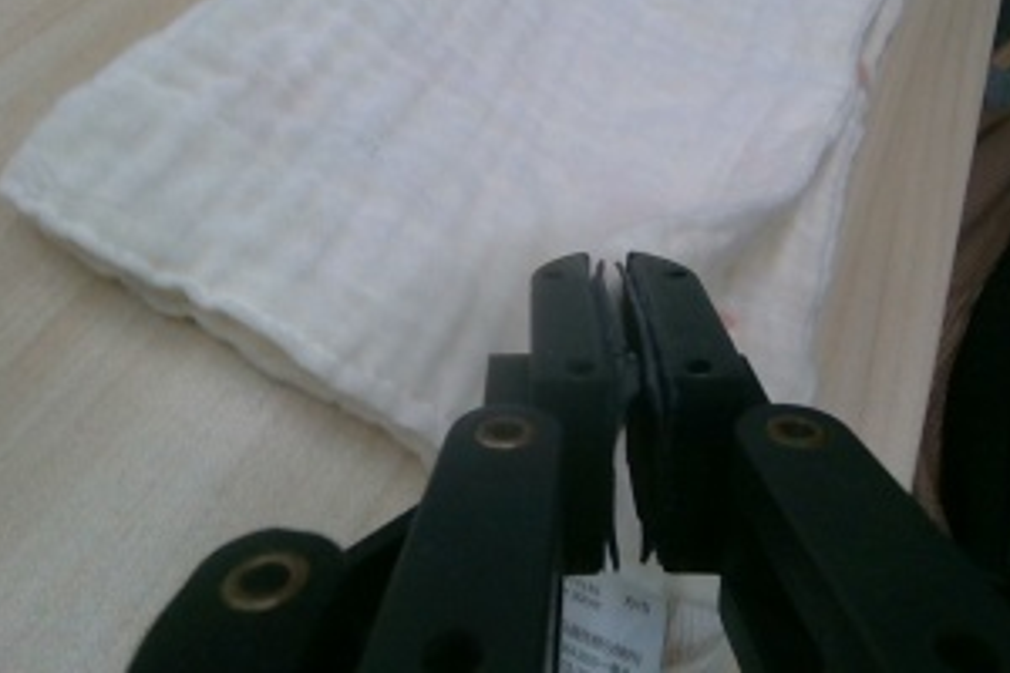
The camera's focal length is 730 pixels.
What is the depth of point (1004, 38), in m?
1.425
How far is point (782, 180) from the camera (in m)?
0.172
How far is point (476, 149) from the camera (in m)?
0.155
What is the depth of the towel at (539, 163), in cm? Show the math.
Actual span ~ 18.0 cm
Endpoints: (11, 163), (850, 163)
Apparent span = 850 - 11 = 839 px
Depth = focal length * actual span / apparent span = 730 * 18.0 / 839 = 15.7 cm
